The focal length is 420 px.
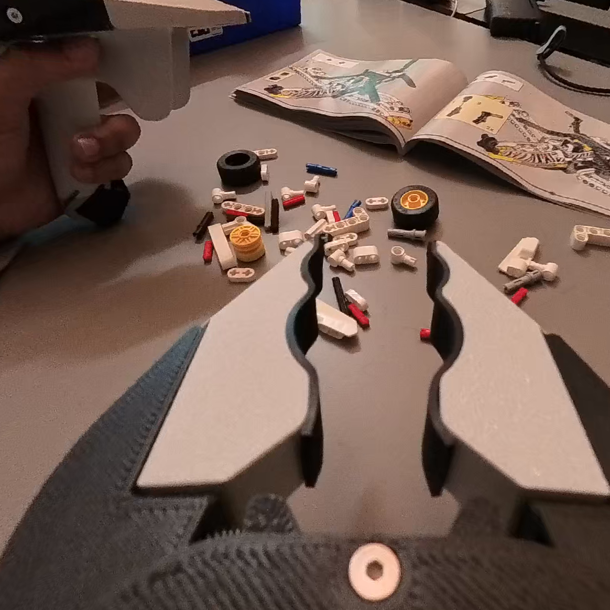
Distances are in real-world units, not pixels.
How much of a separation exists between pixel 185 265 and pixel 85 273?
0.057 meters

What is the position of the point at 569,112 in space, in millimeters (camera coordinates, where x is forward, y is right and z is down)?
(316, 224, -164)

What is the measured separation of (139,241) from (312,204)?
11.2 centimetres

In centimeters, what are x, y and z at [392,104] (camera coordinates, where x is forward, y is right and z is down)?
(32.1, 7.2, -16.1)

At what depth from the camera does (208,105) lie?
0.404 metres

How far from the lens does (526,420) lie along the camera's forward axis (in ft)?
0.224

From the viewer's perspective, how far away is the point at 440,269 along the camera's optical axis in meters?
0.114

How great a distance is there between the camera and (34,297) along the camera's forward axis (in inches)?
10.46

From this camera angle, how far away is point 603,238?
0.225 m

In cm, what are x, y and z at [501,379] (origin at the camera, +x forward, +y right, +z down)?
(7.6, 3.8, 1.4)

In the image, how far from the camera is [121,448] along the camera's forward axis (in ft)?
0.248

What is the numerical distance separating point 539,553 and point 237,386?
55 millimetres

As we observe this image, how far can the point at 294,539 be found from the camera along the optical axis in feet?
0.183

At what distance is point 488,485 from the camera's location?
6.5cm

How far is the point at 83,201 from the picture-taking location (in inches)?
11.08

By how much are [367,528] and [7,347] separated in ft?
0.656

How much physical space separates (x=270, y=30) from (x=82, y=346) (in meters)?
0.460
